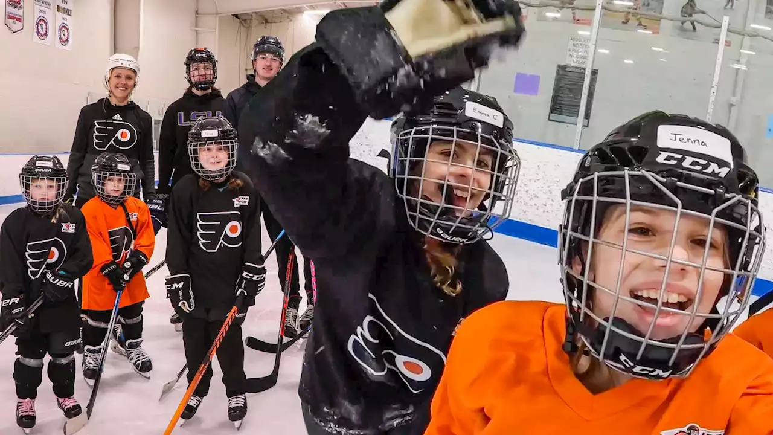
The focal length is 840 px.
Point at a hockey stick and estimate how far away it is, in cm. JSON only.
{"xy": [185, 366], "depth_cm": 411.2}
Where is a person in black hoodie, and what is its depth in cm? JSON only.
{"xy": [283, 249], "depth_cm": 499.8}
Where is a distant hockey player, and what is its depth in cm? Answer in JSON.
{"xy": [215, 258], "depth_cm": 394.5}
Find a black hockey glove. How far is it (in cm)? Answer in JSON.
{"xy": [251, 281], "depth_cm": 398.6}
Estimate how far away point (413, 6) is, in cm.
185.9
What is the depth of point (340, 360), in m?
2.59
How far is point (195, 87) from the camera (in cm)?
515.2
